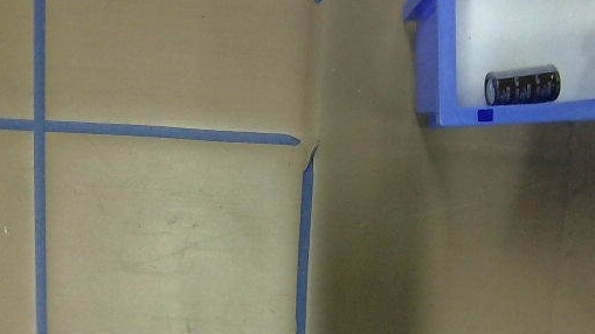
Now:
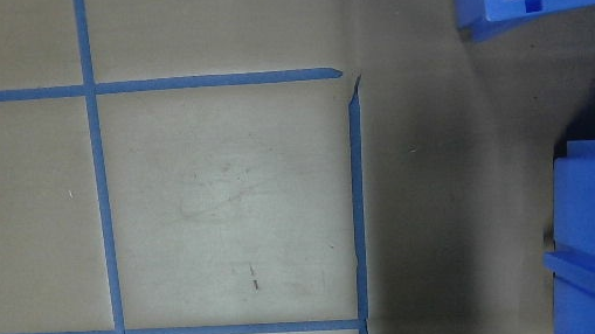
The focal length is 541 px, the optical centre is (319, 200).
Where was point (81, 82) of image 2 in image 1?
[31, 117]
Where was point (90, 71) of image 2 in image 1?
[42, 107]
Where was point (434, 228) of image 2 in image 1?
[375, 302]
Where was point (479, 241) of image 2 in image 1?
[418, 319]
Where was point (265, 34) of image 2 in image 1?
[228, 94]
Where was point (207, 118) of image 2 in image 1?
[159, 169]
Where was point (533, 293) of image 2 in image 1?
out of view
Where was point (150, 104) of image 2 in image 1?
[101, 149]
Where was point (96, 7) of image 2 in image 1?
[56, 45]
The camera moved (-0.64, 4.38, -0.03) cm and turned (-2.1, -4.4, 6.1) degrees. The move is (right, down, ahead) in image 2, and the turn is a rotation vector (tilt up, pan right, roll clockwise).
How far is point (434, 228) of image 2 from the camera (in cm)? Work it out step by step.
In image 1: (375, 302)
Lens distortion: small
Corrected for the turn = (375, 302) rotated by (2.1, 4.4, -6.1) degrees = (426, 274)
Parallax in y = 274 - 228 = 46 px
Pixels from centre = 274 - 200 = 74 px
Depth = (focal length * move down - pixels from centre * move ahead) / parallax = (541 * 4.38 - 74 * (-0.03)) / 46 = (2369.58 - (-2.22)) / 46 = 2371.8 / 46 = 51.6 cm
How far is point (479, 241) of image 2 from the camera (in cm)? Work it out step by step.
In image 1: (418, 319)
Lens distortion: small
Corrected for the turn = (418, 319) rotated by (2.1, 4.4, -6.1) degrees = (472, 287)
Parallax in y = 287 - 241 = 46 px
Pixels from centre = 287 - 200 = 87 px
Depth = (focal length * move down - pixels from centre * move ahead) / parallax = (541 * 4.38 - 87 * (-0.03)) / 46 = (2369.58 - (-2.61)) / 46 = 2372.19 / 46 = 51.6 cm
